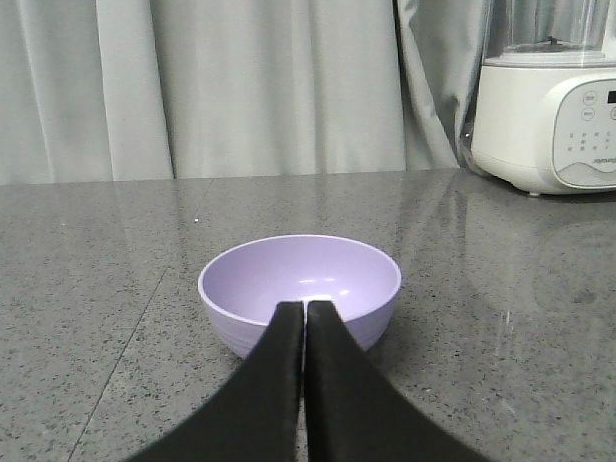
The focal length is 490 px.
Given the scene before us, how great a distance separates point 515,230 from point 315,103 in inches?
14.94

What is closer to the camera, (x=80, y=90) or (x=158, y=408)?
(x=158, y=408)

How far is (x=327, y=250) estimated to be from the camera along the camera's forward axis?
15.24 inches

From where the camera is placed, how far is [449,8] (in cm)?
77.2

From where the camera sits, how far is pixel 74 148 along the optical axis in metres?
0.784

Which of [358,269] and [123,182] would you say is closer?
[358,269]

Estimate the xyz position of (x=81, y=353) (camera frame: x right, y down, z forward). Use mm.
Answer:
(-160, 87, 356)

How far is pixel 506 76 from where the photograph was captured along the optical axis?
0.643 metres

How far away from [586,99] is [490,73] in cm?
14.0

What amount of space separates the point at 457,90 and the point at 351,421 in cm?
81.7

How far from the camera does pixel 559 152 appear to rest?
602 mm

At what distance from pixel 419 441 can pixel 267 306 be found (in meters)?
0.312

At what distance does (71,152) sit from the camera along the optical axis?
0.785 meters

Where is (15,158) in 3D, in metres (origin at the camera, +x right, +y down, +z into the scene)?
(-0.464, -0.115, 0.790)

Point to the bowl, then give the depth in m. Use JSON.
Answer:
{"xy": [299, 274], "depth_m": 0.389}

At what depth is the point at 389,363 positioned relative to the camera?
1.101 ft

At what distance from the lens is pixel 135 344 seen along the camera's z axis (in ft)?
1.198

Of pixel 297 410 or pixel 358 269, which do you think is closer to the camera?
pixel 297 410
